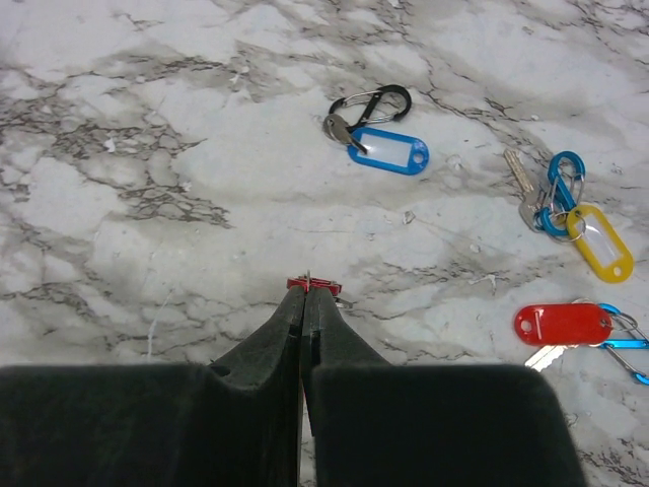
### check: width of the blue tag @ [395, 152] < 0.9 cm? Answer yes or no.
No

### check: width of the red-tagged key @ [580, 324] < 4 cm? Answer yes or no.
Yes

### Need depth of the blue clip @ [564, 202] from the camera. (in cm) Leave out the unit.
22.9

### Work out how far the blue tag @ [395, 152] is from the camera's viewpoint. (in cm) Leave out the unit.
23.5

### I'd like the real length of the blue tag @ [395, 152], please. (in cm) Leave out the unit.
4.1

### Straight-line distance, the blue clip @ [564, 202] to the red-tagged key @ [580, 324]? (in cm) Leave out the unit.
6.9

